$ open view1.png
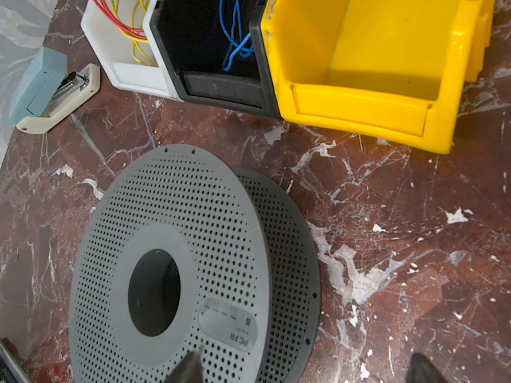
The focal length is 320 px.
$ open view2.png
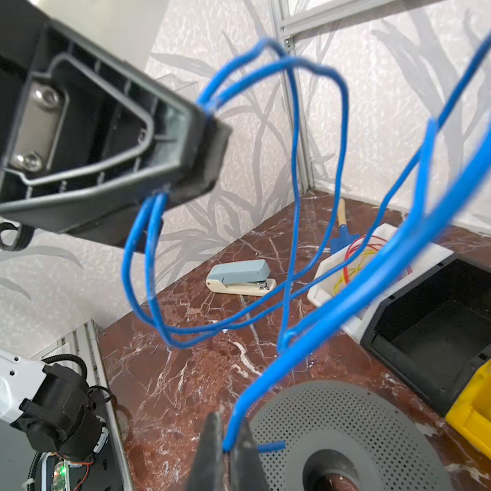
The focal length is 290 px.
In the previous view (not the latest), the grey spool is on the left.
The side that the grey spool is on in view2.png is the right.
